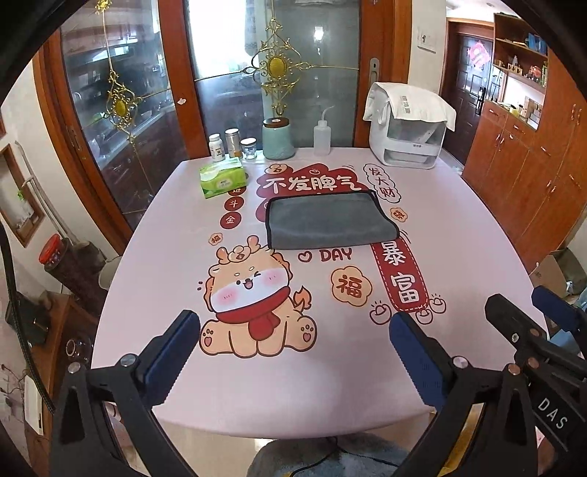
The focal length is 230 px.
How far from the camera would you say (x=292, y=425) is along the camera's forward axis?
0.268 meters

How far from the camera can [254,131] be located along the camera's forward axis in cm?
79.8

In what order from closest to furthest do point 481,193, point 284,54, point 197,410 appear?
point 197,410 < point 284,54 < point 481,193

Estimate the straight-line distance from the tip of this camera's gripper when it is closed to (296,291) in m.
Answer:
0.299

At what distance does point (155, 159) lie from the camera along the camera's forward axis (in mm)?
880

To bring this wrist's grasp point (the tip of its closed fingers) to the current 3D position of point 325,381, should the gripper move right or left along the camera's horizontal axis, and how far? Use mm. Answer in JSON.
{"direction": "right", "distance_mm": 54}

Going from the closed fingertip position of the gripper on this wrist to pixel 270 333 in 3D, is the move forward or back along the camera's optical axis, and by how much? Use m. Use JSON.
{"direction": "forward", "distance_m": 0.242}

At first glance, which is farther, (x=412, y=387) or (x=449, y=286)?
(x=449, y=286)

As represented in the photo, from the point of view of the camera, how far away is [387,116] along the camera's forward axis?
0.572m

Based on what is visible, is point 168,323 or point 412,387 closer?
point 412,387

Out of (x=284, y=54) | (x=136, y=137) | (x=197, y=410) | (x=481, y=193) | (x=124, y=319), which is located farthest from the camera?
(x=481, y=193)

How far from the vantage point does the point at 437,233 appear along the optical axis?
0.511 metres

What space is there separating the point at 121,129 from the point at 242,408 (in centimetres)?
113.9

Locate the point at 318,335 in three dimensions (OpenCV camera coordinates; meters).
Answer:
(0.046, 0.149, 0.366)

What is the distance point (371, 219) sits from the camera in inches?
20.56

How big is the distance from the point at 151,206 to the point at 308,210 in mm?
514

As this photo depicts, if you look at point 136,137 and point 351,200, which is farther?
point 136,137

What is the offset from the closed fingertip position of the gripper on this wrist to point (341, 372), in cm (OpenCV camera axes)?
(8.1, 16.6, 19.1)

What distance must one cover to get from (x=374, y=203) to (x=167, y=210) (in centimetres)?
60.7

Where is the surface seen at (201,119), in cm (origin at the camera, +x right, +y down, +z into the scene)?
(-34.8, -50.0, 72.2)

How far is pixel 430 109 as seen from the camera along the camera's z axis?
0.527m

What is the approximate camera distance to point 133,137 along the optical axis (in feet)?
2.475

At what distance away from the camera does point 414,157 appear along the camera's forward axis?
27.34 inches

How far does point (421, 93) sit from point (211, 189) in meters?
0.753

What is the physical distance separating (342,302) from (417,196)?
17.55 inches

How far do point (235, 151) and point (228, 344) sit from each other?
0.669m

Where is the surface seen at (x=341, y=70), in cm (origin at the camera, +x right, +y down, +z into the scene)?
(18.0, -64.9, 61.8)
